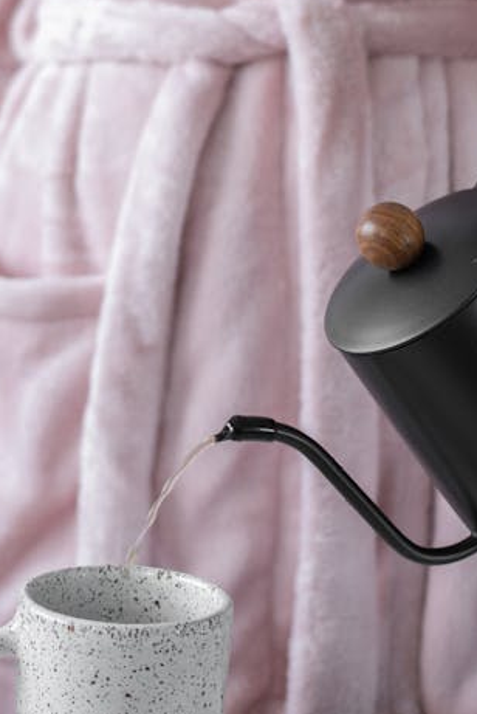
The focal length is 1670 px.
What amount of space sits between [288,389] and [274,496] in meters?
0.05

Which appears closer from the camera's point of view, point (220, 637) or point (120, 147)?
point (220, 637)

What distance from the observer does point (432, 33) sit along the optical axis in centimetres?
79

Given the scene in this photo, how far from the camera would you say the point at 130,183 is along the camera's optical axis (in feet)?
2.62

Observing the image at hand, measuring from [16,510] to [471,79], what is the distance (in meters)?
0.31

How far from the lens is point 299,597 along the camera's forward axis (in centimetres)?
79

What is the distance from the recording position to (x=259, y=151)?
79 centimetres

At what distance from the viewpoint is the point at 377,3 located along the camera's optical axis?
0.78 metres

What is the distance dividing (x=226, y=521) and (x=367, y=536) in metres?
0.07

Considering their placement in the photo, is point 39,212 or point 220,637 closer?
point 220,637

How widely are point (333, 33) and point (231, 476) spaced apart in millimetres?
215

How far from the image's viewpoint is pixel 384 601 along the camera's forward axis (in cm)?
83

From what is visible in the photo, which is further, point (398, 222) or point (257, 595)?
point (257, 595)

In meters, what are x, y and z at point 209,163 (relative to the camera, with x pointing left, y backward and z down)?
(0.01, -0.80, -0.09)

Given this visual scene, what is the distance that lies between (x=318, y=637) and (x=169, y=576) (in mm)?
169

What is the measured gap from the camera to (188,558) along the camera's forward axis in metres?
0.81

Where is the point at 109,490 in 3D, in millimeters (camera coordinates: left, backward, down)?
(61, -796, 62)

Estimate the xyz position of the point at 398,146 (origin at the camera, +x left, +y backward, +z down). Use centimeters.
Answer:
(-8, -78, -10)

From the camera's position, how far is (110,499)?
80cm

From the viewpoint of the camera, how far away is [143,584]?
0.64 metres

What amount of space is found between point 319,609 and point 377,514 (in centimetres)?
17
